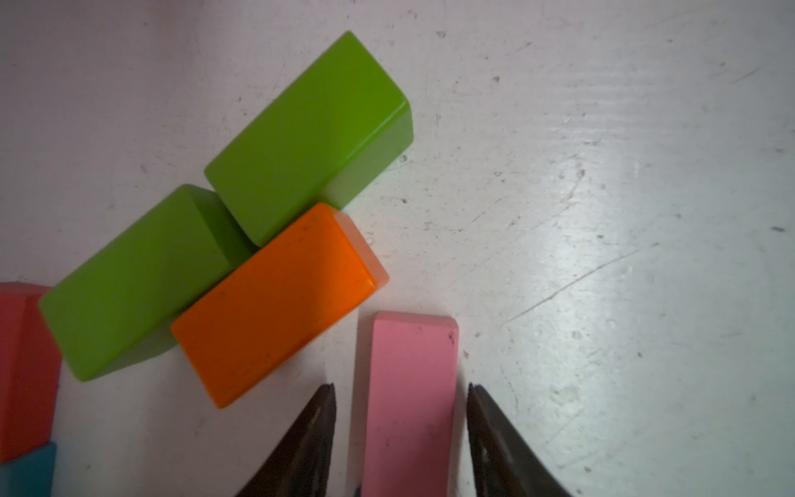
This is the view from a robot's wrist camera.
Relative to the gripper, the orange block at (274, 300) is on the left.
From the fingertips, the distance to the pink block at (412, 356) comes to 1.7 centimetres.
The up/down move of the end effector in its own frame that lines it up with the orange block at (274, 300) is 3.8 centimetres up.
